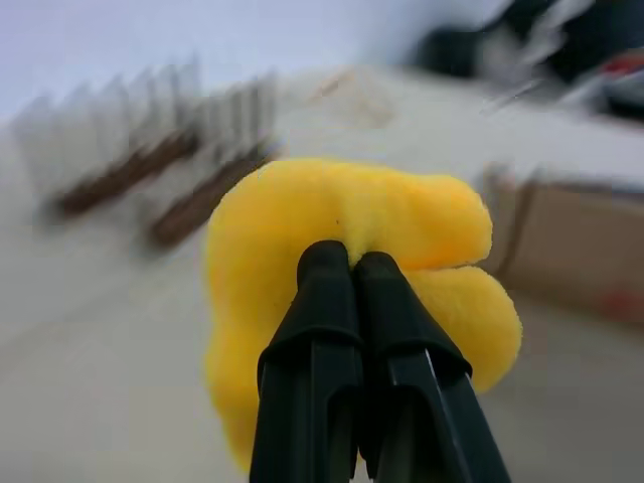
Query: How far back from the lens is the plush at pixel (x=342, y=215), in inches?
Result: 4.0 inches
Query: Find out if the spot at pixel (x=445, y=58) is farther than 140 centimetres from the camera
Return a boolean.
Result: false
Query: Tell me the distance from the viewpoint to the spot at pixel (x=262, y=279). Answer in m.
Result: 0.104 metres
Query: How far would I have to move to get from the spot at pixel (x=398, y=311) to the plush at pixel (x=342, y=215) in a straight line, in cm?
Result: 3.7 centimetres
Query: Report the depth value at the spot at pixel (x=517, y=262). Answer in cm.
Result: 27.2 centimetres
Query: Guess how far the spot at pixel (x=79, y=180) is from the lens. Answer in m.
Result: 0.366 metres
